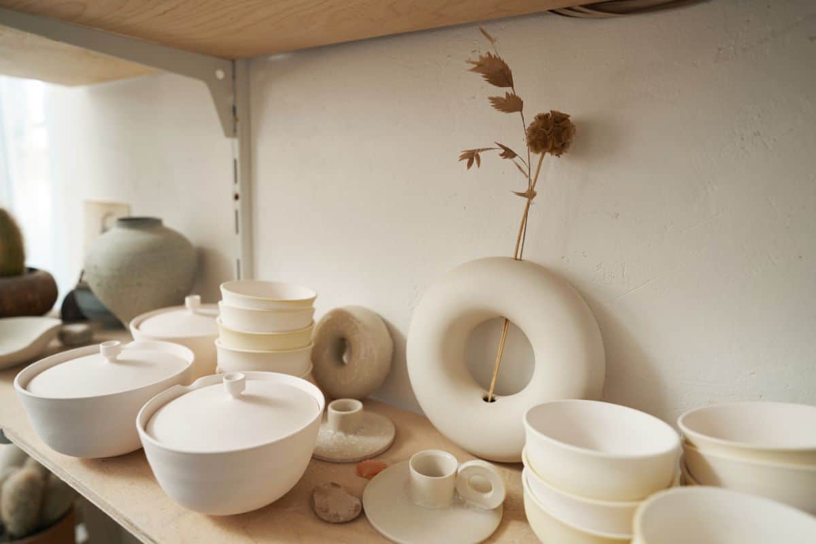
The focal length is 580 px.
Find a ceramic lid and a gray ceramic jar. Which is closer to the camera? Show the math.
Ceramic lid: at (232, 414), depth ≈ 55.6 cm
Gray ceramic jar: at (139, 266), depth ≈ 94.6 cm
Compare the depths: 55.6 < 94.6
Closer: ceramic lid
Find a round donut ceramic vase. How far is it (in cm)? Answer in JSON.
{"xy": [539, 324], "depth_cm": 62.8}
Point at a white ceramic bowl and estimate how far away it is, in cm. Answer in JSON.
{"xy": [231, 466], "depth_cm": 50.7}
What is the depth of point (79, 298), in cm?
105.1
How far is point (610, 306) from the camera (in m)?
0.652
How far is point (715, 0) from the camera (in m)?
0.567
